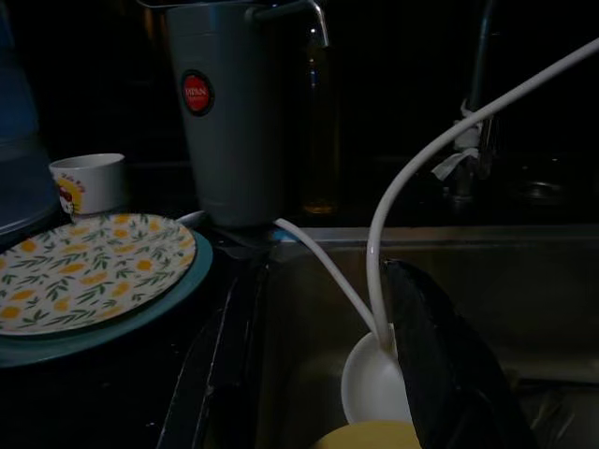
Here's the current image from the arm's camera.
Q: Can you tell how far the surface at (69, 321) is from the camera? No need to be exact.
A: Estimated at 285 mm.
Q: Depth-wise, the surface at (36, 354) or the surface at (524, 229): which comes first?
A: The surface at (36, 354) is closer to the camera.
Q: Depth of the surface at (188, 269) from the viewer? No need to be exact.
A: It's about 333 mm away.
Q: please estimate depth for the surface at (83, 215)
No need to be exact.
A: 452 mm, roughly.
